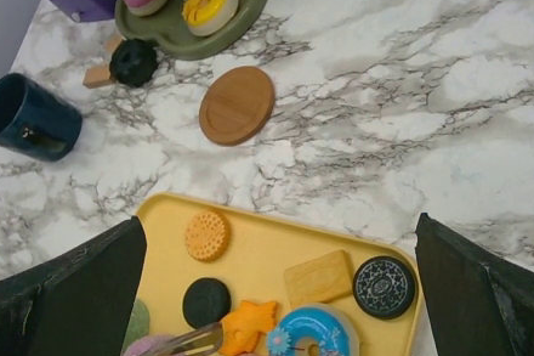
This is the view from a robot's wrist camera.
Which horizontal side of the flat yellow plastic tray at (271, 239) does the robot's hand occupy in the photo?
right

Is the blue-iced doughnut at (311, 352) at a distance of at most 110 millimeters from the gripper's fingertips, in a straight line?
no

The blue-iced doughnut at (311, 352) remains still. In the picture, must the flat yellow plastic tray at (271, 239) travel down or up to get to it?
down

